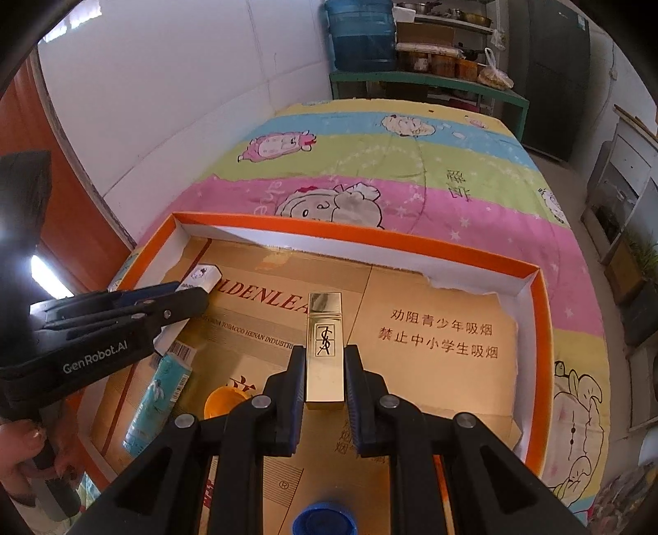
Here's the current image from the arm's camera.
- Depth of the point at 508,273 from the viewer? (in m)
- Roughly 0.130 m.
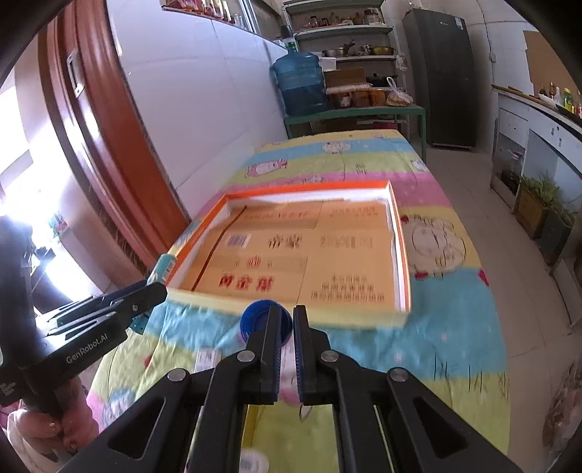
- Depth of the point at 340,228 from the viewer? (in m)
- Roughly 0.298 m.
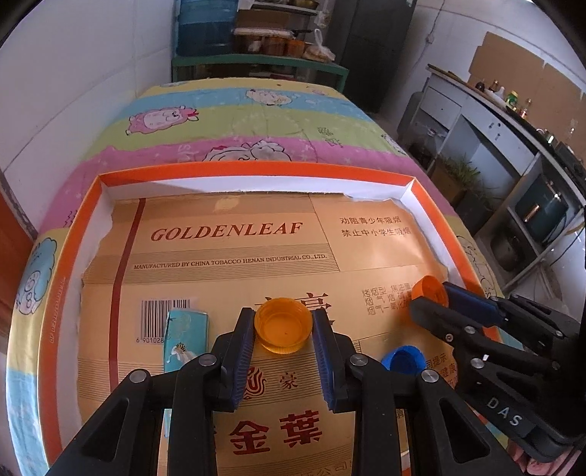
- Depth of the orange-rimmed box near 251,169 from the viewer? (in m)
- Roughly 0.182 m.
